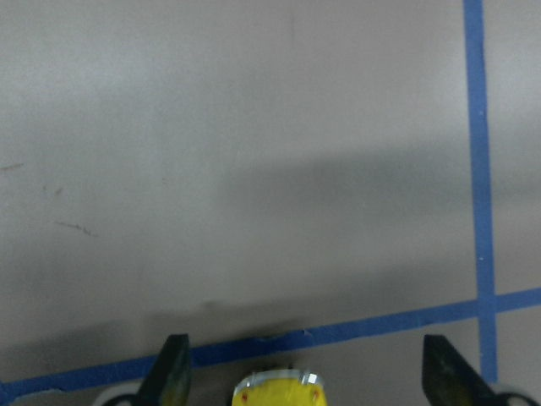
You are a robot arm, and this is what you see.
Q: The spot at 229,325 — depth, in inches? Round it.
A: 8 inches.
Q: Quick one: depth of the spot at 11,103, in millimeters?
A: 168 millimeters.
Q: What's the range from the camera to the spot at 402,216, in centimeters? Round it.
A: 20 centimeters.
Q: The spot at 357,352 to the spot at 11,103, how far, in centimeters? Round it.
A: 20 centimeters.
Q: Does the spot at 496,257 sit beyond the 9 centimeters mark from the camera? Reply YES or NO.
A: YES.
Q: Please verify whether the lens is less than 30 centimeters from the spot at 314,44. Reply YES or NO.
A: YES.
